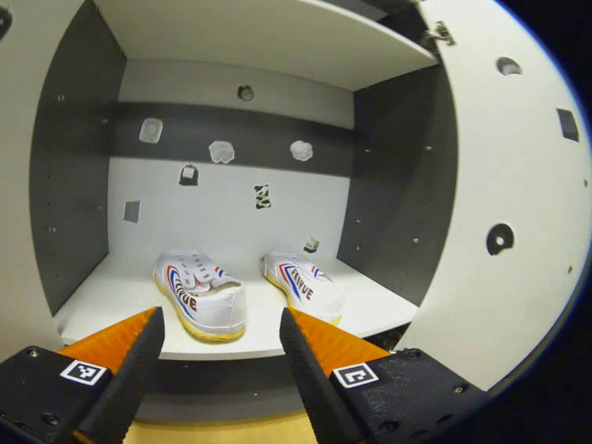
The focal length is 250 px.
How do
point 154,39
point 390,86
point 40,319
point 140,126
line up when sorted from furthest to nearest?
1. point 390,86
2. point 140,126
3. point 154,39
4. point 40,319

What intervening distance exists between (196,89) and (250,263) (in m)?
0.43

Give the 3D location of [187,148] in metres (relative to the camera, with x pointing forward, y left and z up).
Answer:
(0.416, 0.200, 0.159)

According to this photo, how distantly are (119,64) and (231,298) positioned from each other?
1.522ft

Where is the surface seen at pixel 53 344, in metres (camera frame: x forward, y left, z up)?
(0.122, 0.213, -0.148)

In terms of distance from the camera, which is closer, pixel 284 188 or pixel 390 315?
pixel 390 315

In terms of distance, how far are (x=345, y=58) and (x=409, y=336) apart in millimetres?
545

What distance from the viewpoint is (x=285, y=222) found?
548 mm

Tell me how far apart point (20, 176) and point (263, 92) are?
467 mm

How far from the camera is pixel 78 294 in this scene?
0.735 feet

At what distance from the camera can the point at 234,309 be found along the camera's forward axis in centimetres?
23.8

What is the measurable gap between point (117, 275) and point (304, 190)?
418 millimetres

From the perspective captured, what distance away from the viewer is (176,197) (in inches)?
17.09

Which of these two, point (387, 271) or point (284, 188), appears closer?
point (387, 271)

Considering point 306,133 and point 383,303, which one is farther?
point 306,133

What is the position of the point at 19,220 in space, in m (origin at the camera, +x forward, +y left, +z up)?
(0.094, 0.193, -0.004)

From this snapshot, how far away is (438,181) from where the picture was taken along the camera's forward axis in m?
0.34

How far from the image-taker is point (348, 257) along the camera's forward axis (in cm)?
57.6

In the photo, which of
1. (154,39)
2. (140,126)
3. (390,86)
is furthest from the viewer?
(390,86)

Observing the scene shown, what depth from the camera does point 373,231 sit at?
0.50 m

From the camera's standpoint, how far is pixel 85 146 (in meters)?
0.23

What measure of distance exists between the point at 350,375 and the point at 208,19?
0.44 metres

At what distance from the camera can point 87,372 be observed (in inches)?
1.93
